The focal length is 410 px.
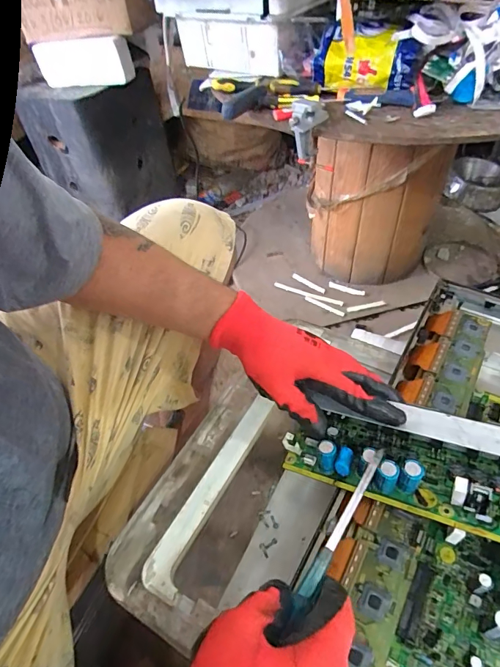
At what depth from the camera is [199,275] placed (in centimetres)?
41.7

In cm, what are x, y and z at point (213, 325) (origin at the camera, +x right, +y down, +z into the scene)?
(-3.5, -0.8, 40.0)

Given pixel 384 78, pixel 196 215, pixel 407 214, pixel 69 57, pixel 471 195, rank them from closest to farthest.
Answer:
pixel 196 215 → pixel 384 78 → pixel 407 214 → pixel 69 57 → pixel 471 195

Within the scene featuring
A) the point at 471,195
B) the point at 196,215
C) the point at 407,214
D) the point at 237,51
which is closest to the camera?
the point at 196,215

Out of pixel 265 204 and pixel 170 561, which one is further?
pixel 265 204

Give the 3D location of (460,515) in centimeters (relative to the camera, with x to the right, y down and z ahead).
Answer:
(17.9, 15.5, 35.2)

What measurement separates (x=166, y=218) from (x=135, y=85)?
89.5 cm

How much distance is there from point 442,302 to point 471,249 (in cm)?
69.6

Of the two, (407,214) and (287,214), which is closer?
(407,214)

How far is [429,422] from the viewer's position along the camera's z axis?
1.250 ft

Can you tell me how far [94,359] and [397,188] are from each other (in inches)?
28.02

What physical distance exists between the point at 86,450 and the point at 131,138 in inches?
42.95

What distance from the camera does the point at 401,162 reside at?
31.81 inches

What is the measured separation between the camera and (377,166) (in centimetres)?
83.0

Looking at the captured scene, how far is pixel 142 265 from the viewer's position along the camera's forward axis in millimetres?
392

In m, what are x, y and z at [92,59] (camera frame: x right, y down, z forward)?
(-0.406, -0.706, 1.064)

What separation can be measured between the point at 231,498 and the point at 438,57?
0.775 m

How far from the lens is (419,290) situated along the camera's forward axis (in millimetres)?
1026

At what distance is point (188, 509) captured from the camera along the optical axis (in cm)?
43.0

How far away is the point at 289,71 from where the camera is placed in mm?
695

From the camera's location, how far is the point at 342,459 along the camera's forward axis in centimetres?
38.3

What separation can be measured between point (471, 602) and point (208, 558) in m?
0.454

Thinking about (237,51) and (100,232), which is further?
(237,51)
